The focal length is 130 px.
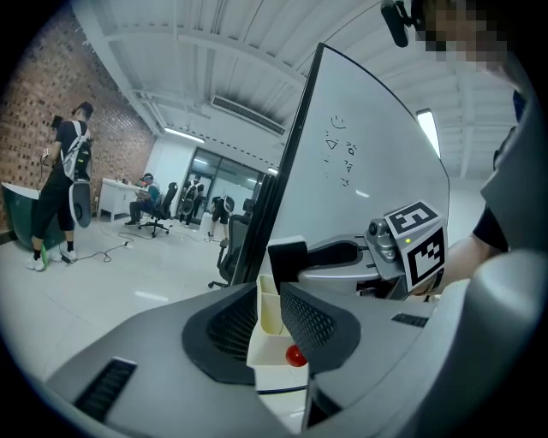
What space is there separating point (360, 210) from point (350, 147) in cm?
14.4

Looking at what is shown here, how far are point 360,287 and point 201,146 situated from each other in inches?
162.83

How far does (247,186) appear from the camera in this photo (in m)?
3.324

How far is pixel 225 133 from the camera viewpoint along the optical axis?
288.4 centimetres

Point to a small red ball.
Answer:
(295,355)

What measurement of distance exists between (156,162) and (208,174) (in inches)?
66.00

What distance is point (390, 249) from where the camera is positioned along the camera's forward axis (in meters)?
0.126

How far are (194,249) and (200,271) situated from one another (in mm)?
783

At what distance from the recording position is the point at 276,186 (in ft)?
0.699

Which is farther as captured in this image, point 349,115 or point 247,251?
point 349,115

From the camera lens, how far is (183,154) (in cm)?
298.8

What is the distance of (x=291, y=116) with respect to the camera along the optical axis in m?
2.103

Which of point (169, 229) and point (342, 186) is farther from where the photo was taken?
point (169, 229)

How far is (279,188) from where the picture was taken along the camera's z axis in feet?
0.705

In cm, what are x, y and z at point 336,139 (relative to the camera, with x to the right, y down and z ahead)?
(13.6, -16.5, 23.4)

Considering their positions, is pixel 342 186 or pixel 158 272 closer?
pixel 342 186

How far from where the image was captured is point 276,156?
3284mm

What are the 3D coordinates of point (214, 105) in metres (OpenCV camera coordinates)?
(-1.022, -1.979, 1.763)
